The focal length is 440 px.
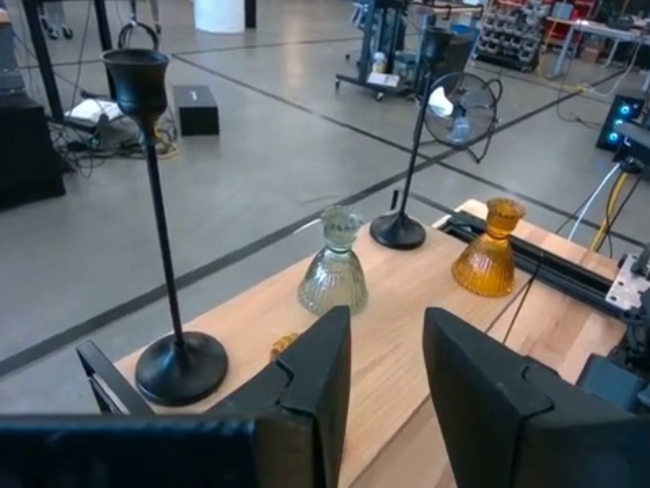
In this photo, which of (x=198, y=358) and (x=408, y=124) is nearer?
(x=198, y=358)

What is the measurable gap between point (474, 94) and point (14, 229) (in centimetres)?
296.5

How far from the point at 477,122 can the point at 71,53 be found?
11.384ft

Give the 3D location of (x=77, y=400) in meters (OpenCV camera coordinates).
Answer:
(-0.767, 0.486, 1.392)

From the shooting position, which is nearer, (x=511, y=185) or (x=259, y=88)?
(x=511, y=185)

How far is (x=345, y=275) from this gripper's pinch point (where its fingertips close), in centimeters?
30.1

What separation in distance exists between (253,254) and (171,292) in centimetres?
178.9

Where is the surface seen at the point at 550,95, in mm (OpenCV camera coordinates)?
(2538, -1671, 4795)

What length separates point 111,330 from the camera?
5.376 feet

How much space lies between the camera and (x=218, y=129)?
3.169 metres

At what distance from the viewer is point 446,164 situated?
3.059 m

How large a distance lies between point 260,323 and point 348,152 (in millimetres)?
2782

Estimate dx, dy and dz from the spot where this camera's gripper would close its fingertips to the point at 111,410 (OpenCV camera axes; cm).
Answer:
(-16.7, 9.8, 20.8)

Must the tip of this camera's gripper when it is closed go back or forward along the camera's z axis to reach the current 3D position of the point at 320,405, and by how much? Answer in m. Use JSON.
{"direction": "back", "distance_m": 0.047}

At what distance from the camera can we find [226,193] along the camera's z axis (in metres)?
2.494

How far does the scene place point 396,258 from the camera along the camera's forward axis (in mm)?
497

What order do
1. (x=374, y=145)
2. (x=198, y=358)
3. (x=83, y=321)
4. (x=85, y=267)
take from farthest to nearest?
1. (x=374, y=145)
2. (x=85, y=267)
3. (x=83, y=321)
4. (x=198, y=358)

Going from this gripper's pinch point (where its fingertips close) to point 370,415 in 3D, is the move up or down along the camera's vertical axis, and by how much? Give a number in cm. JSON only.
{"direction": "down", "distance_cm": 10.8}

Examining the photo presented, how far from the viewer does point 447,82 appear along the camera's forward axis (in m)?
3.251

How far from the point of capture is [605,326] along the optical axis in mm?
639

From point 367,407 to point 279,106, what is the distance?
3608mm

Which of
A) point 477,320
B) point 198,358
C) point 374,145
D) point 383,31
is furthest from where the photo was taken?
point 383,31

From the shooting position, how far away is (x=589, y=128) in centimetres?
409.4

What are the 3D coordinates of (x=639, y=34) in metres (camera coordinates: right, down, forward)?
(3.281, -2.183, 4.373)

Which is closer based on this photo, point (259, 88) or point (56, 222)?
point (56, 222)

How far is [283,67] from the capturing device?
468.1cm

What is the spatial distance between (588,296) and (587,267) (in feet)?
0.318
